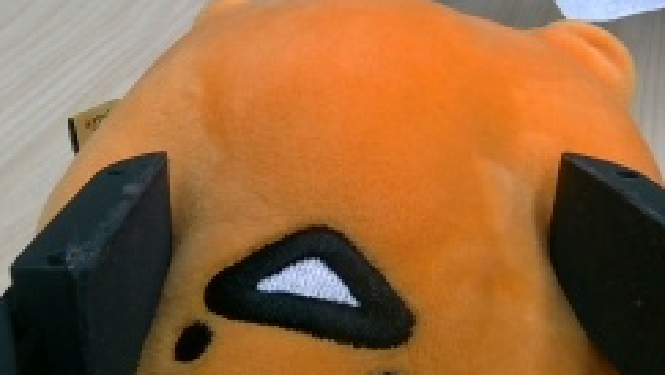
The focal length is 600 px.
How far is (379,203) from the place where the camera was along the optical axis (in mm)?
87

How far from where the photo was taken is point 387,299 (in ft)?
0.271

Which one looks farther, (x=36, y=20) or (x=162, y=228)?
(x=36, y=20)

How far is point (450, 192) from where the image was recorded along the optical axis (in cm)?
9.0

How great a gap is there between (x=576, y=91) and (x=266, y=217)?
68 mm

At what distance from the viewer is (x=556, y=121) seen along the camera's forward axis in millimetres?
108

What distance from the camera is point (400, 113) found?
0.092m

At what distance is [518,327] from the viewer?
8.5cm

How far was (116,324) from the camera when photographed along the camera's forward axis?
2.83 inches

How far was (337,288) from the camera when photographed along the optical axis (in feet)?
0.273

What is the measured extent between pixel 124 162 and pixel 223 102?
1.9 centimetres

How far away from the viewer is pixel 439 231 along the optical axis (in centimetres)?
8.7

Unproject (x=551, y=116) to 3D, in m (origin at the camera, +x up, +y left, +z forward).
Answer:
(0.013, -0.039, 0.108)

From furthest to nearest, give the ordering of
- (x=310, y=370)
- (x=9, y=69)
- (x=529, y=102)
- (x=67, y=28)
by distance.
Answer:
(x=67, y=28) → (x=9, y=69) → (x=529, y=102) → (x=310, y=370)

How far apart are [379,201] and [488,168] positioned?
0.021m

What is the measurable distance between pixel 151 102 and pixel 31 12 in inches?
8.40

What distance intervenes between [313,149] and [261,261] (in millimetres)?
18

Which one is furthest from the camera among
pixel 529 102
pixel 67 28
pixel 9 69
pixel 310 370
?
pixel 67 28

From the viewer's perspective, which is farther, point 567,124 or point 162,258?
point 567,124

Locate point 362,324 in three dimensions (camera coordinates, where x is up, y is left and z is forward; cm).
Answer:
(-1.8, -0.4, 8.1)

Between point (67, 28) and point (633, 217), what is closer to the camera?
point (633, 217)

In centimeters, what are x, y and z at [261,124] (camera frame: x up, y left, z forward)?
(1.0, 1.1, 9.2)

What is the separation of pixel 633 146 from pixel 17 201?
0.185 metres
